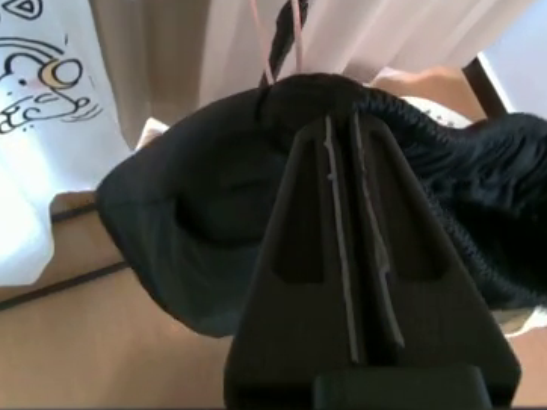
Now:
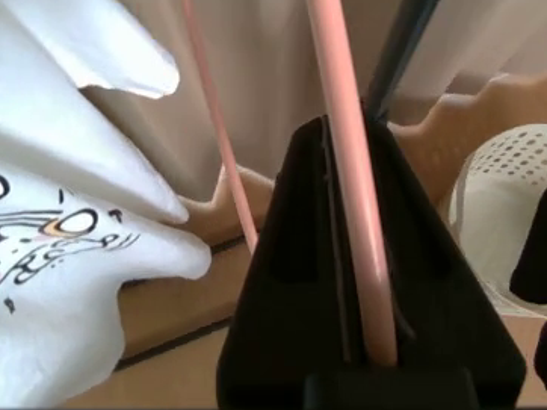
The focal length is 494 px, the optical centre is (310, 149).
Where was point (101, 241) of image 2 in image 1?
[75, 103]
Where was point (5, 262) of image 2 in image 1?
[0, 102]
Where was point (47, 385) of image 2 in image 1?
[1, 244]
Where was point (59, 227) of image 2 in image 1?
[54, 72]
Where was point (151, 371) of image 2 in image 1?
[66, 303]
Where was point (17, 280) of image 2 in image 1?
[0, 128]
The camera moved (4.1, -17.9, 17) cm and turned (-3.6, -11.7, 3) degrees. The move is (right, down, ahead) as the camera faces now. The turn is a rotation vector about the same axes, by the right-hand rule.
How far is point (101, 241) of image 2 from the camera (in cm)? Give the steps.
Match in image 1: (75, 103)
Lens distortion: small
Corrected for the turn = (75, 103) rotated by (3.6, 11.7, -3) degrees = (185, 85)
Shift in y = 85 - 241 = -156 px
Pixels from centre = 85 - 149 = -64 px
Depth = (focal length · move down - pixels from centre · move ahead) / shift = (494 · (-17.9) - (-64) · 17) / (-156) = (-8842.6 - (-1088)) / (-156) = -7754.6 / (-156) = 49.7 cm
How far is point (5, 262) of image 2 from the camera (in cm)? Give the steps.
Match in image 1: (0, 102)
Lens distortion: too large to triangulate
Depth ≈ 44.6 cm
